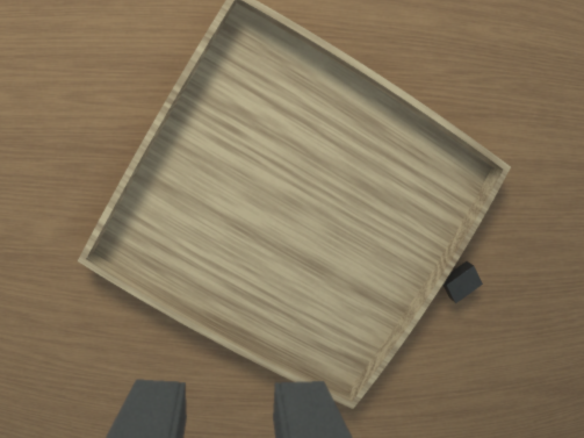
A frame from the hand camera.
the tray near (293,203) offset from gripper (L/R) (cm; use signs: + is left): -3.8
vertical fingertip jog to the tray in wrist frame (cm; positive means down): -0.5
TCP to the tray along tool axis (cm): 20.2
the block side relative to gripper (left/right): right
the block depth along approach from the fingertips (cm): 19.0
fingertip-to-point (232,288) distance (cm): 20.8
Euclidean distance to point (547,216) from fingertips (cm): 30.2
